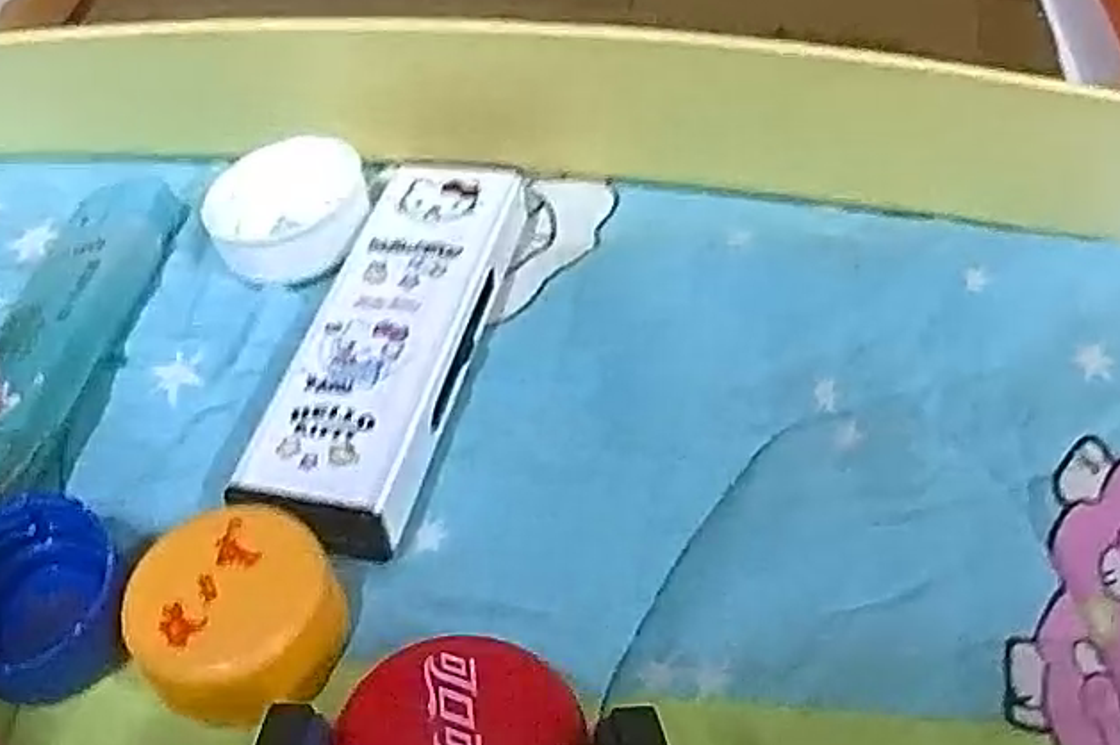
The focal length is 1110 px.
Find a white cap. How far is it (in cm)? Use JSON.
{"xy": [288, 209], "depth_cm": 19.4}
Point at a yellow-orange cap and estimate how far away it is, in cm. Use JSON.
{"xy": [234, 615], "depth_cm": 13.9}
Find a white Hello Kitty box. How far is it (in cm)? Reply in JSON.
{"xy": [395, 355], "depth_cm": 16.8}
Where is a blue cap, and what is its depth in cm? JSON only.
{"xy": [24, 597], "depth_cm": 15.6}
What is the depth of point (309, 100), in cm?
20.6
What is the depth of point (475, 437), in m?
0.169
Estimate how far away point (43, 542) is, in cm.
15.9
